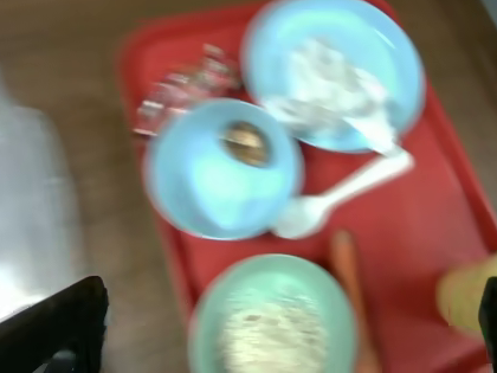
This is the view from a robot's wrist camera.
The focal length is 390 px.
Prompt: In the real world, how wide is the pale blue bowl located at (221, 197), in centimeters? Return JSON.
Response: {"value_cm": 11.8}

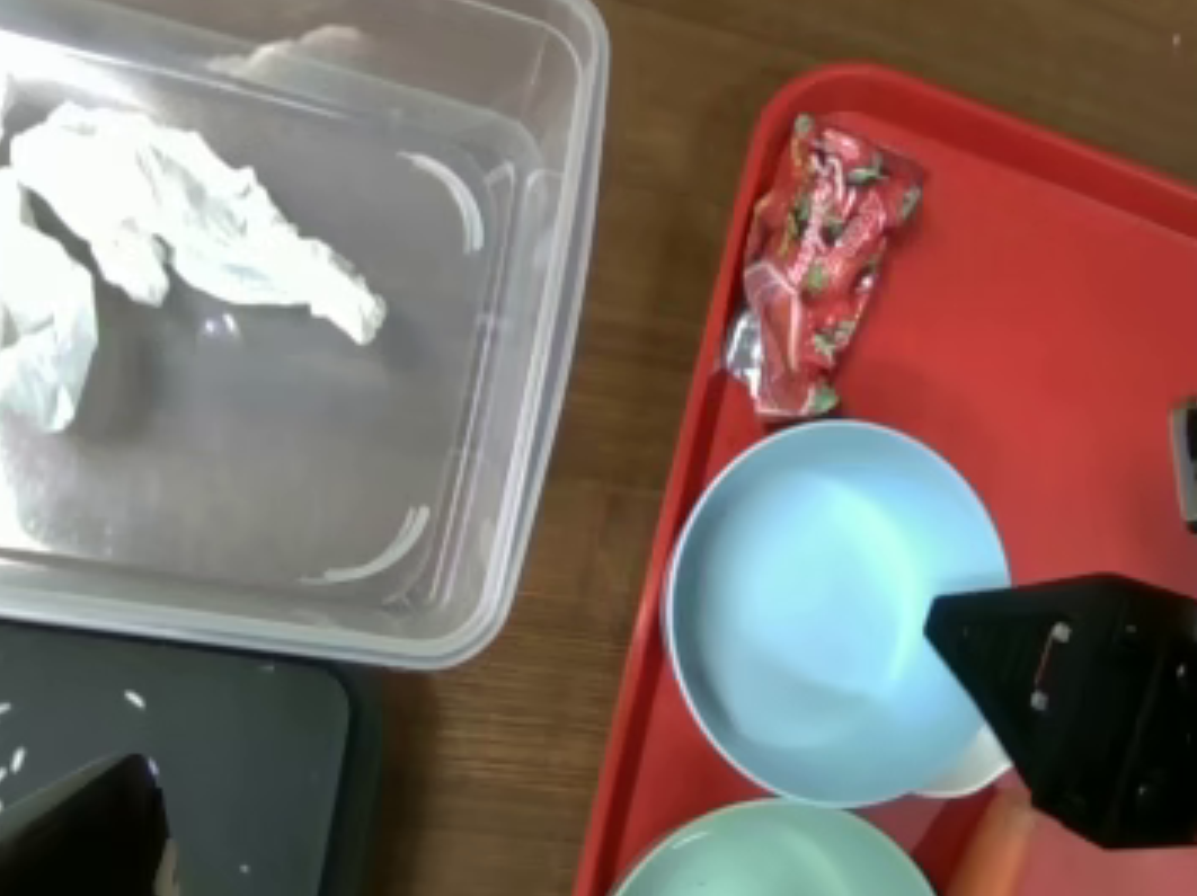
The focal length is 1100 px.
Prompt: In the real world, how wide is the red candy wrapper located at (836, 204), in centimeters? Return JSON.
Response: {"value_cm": 4.9}

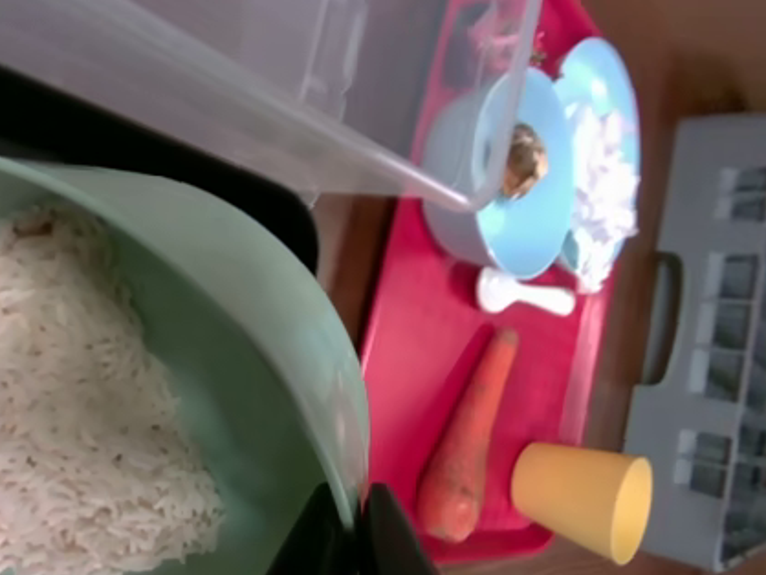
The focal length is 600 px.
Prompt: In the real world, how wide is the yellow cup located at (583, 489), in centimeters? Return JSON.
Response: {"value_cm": 6.4}

